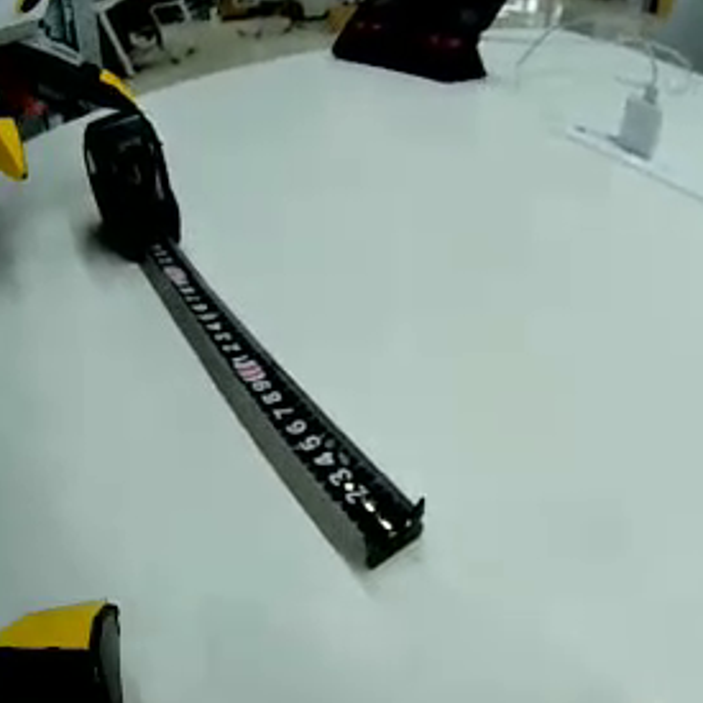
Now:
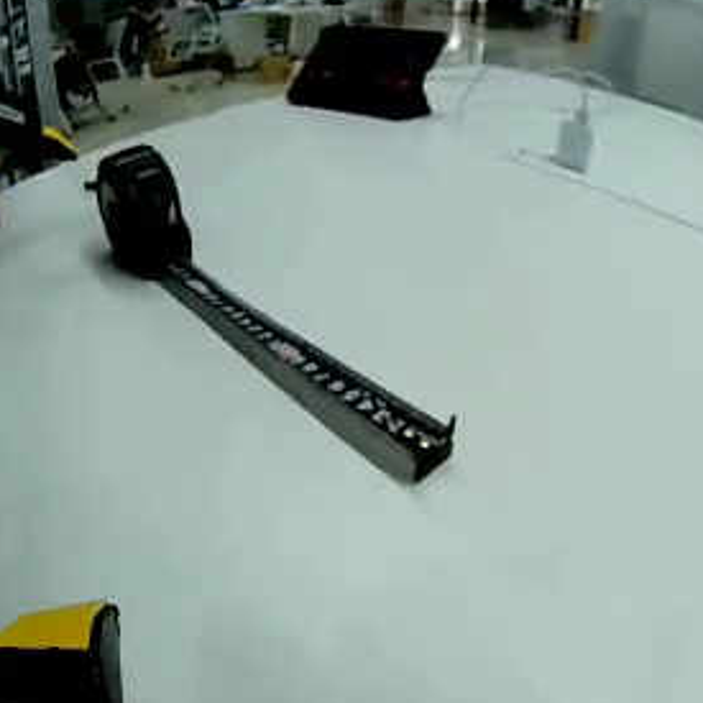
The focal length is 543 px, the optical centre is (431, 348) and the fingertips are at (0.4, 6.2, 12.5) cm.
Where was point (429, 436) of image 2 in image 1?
[394, 515]
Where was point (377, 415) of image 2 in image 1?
[335, 475]
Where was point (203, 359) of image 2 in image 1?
[167, 362]
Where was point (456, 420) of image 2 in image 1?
[427, 494]
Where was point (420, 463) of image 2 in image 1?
[378, 547]
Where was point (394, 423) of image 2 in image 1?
[355, 488]
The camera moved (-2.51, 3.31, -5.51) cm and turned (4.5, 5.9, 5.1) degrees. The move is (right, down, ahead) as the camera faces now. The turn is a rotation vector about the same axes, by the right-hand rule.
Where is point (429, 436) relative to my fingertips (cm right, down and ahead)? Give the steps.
Match in image 1: (394, 515)
Lens distortion: small
With the camera's turn undone = (394, 515) rotated by (-4.5, -5.9, -5.1) degrees = (353, 570)
Shift in y = 570 − 436 = 134 px
Pixels from centre = 570 − 348 = 222 px
Depth = (focal length × move down − pixels from centre × move ahead) / shift = (543 × 3.31 − 222 × (-5.51)) / 134 = (1797.33 − (-1223.22)) / 134 = 3020.55 / 134 = 22.5 cm
Right of the camera = (x − centre x) × depth / focal length = (429 − 431) × 22.5 / 543 = -0.1 cm
Down from the camera = (y − centre y) × depth / focal length = (436 − 348) × 22.5 / 543 = 3.6 cm
Offset = (right, down, depth) − fingertips = (-0.1, 3.6, 22.5) − (0.4, 6.2, 12.5) = (-0.5, -2.6, 10.0) cm
Is that point where the fingertips would close? no
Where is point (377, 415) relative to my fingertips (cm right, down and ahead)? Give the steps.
Match in image 1: (335, 475)
Lens distortion: small
With the camera's turn undone = (335, 475) rotated by (-4.5, -5.9, -5.1) degrees = (288, 535)
Shift in y = 535 − 415 = 120 px
Pixels from centre = 535 − 348 = 187 px
Depth = (focal length × move down − pixels from centre × move ahead) / shift = (543 × 3.31 − 187 × (-5.51)) / 120 = (1797.33 − (-1030.37)) / 120 = 2827.7 / 120 = 23.6 cm
Right of the camera = (x − centre x) × depth / focal length = (377 − 431) × 23.6 / 543 = -2.3 cm
Down from the camera = (y − centre y) × depth / focal length = (415 − 348) × 23.6 / 543 = 2.9 cm
Offset = (right, down, depth) − fingertips = (-2.3, 2.9, 23.6) − (0.4, 6.2, 12.5) = (-2.7, -3.3, 11.1) cm
Is that point where the fingertips would close? no
